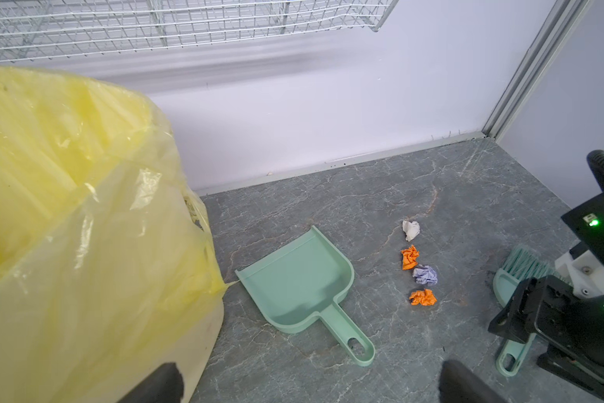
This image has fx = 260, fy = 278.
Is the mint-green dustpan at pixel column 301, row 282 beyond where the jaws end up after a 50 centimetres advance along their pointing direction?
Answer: No.
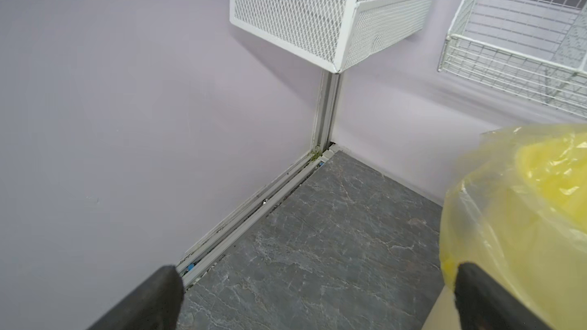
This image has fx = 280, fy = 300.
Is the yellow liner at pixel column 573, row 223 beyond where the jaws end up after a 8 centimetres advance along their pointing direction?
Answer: No.
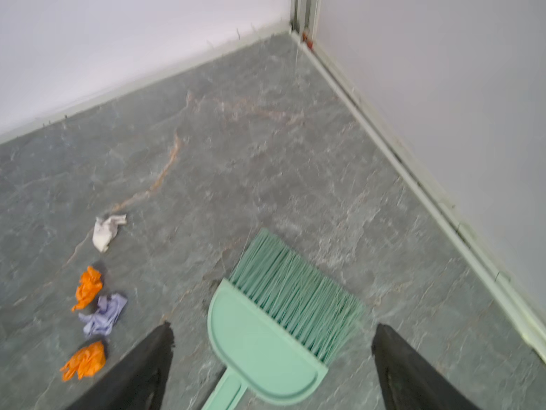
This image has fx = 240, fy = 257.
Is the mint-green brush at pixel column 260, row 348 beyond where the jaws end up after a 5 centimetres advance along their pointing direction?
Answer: Yes.
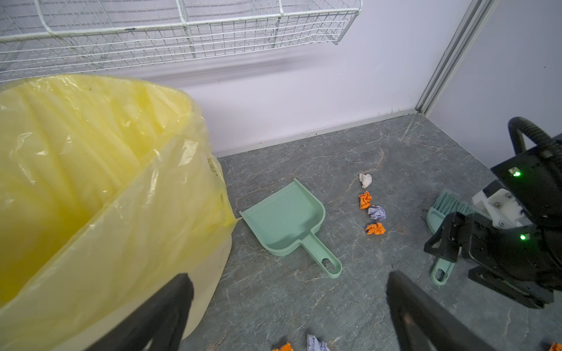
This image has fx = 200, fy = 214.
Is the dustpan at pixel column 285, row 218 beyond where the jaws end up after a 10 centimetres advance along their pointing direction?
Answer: Yes.
